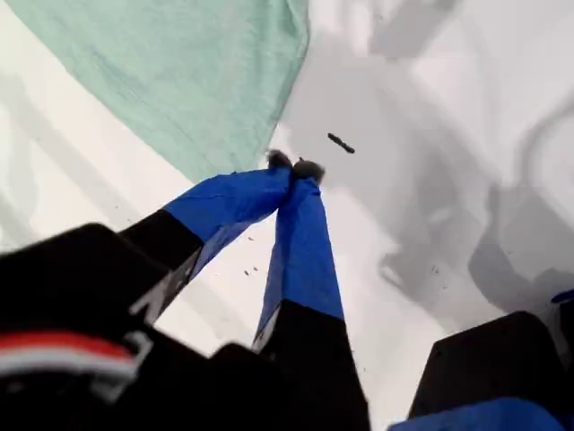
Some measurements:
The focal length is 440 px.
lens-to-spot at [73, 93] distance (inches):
12
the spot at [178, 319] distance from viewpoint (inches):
15
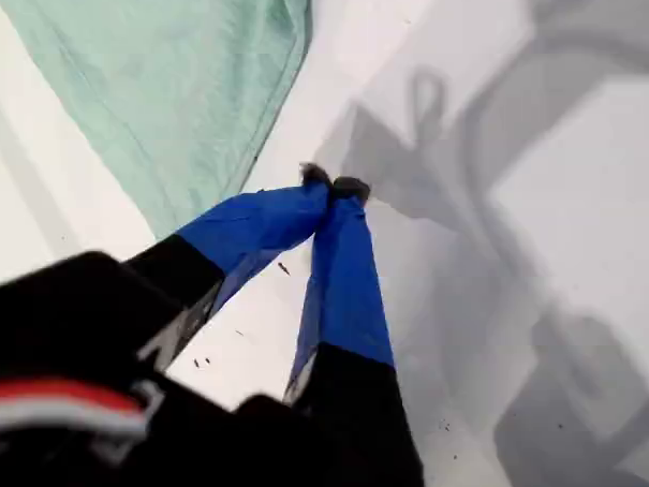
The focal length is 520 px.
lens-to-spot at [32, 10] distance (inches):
10
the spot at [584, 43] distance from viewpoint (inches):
5
